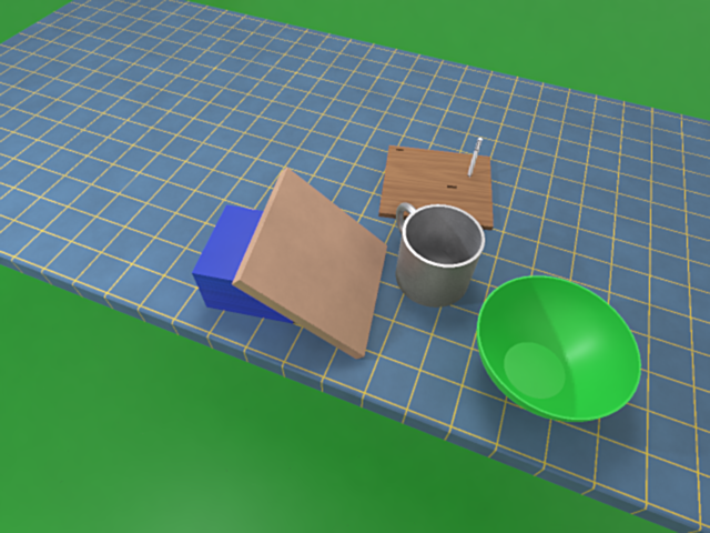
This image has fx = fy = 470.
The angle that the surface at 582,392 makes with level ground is 47°.
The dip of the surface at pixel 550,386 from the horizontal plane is 0°.
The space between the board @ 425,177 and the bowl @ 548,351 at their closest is 13.8 centimetres.
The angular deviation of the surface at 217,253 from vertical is 90°.
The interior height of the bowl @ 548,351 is 6.7 centimetres.
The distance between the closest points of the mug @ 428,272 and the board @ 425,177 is 3.5 centimetres.
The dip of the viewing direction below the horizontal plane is 53°.
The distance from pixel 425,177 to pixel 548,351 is 29.9 centimetres.
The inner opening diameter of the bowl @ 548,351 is 15.3 centimetres.
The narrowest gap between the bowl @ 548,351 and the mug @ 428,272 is 3.7 centimetres.
